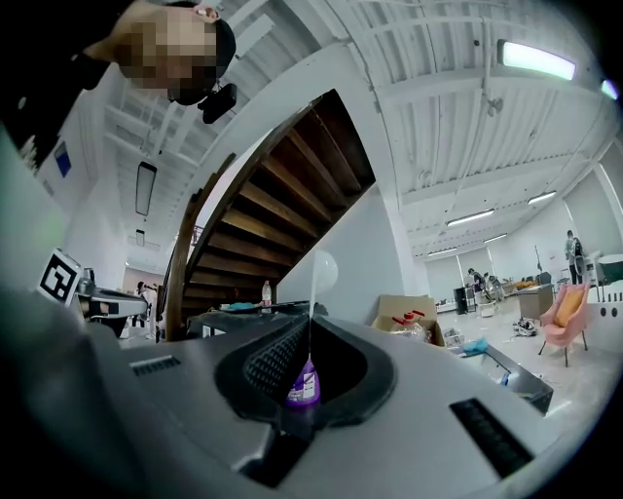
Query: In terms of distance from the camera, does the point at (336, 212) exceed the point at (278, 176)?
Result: yes
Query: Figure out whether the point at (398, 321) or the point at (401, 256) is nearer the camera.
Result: the point at (398, 321)
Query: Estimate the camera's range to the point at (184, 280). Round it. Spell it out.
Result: one hundred twenty-six centimetres
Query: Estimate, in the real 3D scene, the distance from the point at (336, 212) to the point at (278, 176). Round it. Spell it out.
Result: one hundred two centimetres
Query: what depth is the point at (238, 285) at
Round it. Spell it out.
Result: one hundred seventy-eight centimetres
